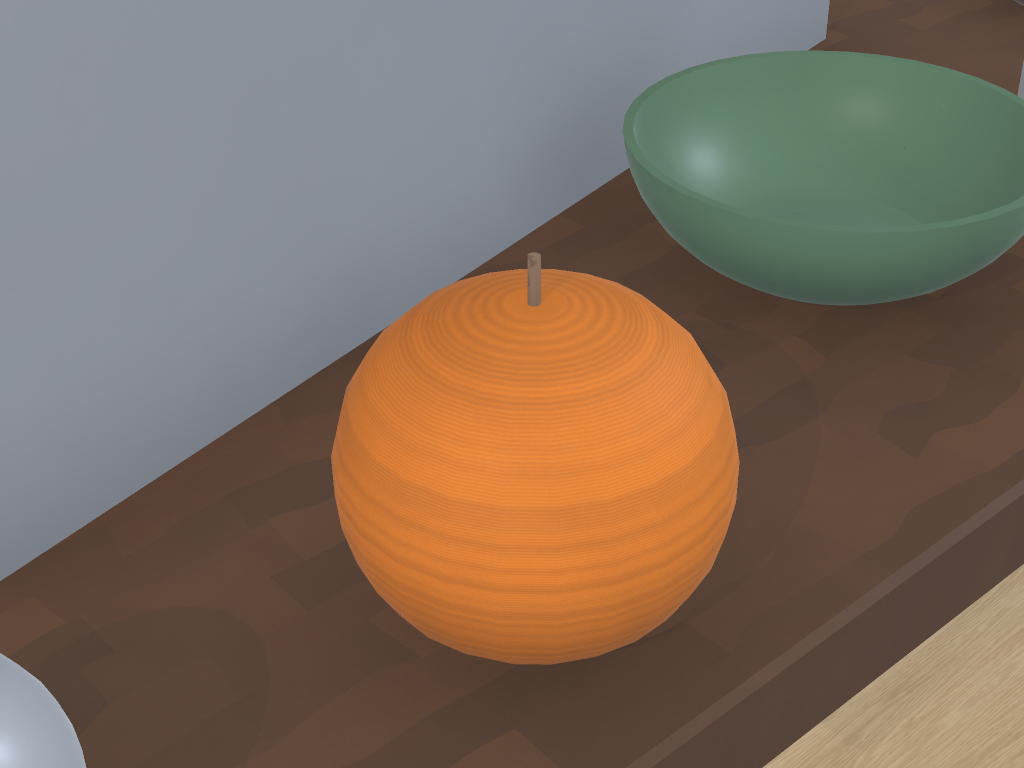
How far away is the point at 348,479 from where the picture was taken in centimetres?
29.6

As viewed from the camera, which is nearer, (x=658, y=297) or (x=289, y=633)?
(x=289, y=633)

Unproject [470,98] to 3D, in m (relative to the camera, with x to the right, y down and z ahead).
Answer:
(-0.011, -0.079, 0.429)

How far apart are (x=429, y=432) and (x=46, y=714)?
80mm

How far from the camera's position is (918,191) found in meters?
0.478

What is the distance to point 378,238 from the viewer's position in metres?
0.416

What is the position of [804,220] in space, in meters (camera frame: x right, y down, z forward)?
(0.089, -0.050, 0.473)

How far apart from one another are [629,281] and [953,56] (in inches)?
8.52

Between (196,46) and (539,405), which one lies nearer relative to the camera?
(539,405)

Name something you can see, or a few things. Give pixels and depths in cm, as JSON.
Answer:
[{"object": "bowl", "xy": [832, 171], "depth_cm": 49.0}]

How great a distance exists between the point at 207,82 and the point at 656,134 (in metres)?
0.165

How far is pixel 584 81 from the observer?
475mm

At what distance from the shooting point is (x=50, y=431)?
341 mm

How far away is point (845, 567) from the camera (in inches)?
13.54

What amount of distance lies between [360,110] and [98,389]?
0.324 feet

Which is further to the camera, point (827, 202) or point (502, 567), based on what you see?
point (827, 202)

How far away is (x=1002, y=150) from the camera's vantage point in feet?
1.510

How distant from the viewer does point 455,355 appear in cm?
28.5
